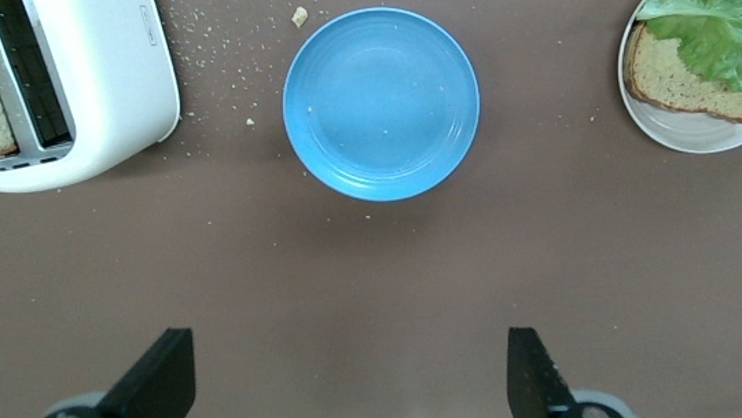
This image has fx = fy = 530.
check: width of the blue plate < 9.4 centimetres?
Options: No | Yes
No
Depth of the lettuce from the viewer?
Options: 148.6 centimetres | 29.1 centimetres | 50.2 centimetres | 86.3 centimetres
50.2 centimetres
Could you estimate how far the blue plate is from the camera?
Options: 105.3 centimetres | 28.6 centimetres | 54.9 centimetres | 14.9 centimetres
54.9 centimetres
